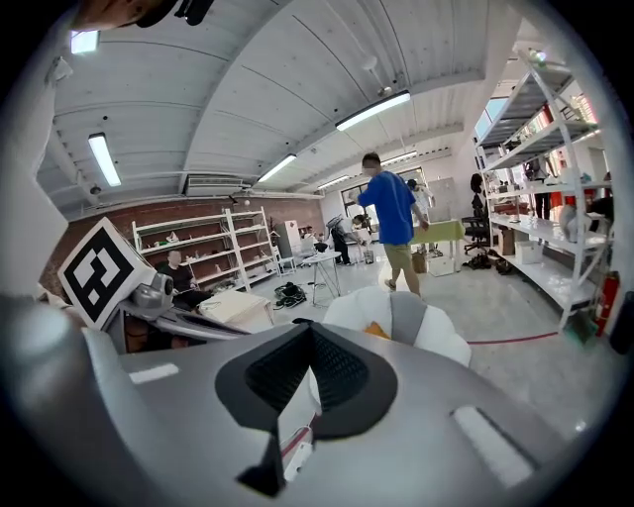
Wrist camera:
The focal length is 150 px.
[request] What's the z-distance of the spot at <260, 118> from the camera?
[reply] about 1.76 metres
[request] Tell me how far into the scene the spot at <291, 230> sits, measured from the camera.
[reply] about 4.71 metres
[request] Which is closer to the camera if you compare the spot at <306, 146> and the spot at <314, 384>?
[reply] the spot at <314, 384>
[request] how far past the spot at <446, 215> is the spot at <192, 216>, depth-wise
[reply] about 1.32 metres
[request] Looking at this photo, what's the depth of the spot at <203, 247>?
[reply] about 3.13 metres
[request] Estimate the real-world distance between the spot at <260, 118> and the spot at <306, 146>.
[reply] about 1.09 metres
